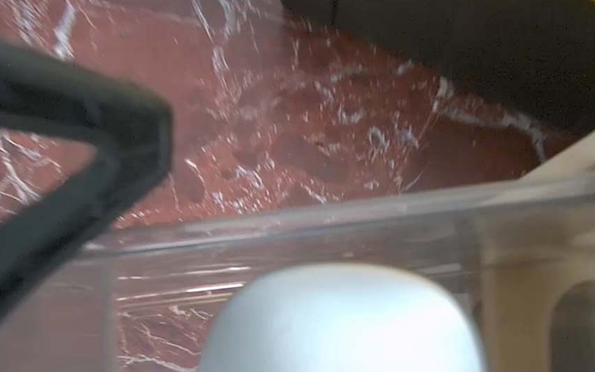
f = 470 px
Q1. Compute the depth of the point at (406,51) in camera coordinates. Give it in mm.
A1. It's 322 millimetres away.

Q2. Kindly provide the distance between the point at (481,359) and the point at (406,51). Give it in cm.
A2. It comes to 26.6 centimetres.

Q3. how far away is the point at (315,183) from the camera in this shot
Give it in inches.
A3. It's about 12.4 inches away.

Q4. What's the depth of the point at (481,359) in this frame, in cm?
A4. Estimated at 8.2 centimetres.

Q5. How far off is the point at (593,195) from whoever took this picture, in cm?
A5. I'd estimate 8.2 centimetres.

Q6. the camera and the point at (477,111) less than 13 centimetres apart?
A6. No.

